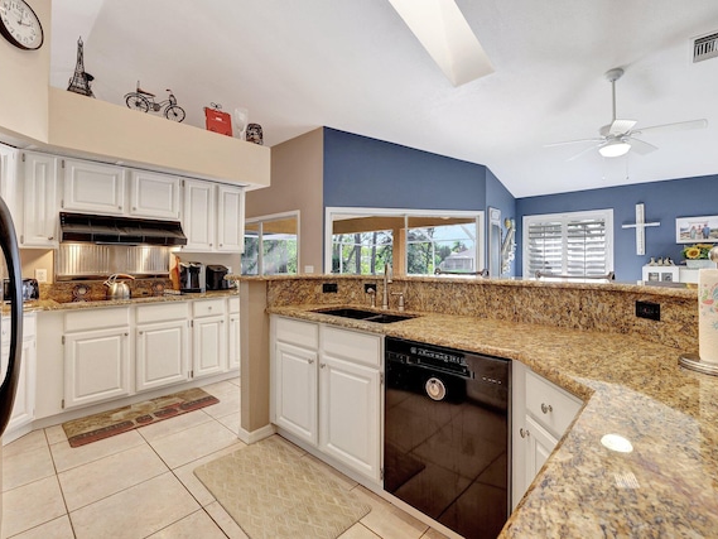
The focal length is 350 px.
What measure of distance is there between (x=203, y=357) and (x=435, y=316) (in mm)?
2474

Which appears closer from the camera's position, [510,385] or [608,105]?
[510,385]

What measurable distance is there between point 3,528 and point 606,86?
5146 millimetres

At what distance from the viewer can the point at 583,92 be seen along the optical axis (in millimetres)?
3313

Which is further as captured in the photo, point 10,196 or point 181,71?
point 181,71

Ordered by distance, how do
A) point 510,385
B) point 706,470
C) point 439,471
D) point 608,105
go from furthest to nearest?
point 608,105, point 439,471, point 510,385, point 706,470

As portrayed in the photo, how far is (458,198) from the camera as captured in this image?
5.51 meters

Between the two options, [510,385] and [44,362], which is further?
[44,362]

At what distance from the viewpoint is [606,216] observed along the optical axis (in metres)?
6.53

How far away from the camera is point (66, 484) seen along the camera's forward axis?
202 centimetres

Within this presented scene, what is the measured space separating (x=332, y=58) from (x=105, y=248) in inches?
111

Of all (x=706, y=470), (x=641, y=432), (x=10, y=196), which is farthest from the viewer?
(x=10, y=196)

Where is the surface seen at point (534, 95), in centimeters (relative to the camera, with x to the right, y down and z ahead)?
(174, -172, 340)

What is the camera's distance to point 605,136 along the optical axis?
3287 millimetres

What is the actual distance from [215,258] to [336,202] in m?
1.70

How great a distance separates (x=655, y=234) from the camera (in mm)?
6006

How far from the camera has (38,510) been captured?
1.81 metres

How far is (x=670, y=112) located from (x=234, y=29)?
4.36 meters

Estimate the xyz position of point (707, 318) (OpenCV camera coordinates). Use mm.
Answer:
(1027, 145, 999)

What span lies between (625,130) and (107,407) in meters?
5.13

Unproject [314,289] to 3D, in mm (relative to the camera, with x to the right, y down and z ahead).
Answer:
(-325, 151, 2627)

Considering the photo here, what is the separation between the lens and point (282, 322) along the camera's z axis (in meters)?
2.35

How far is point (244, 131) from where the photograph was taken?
146 inches
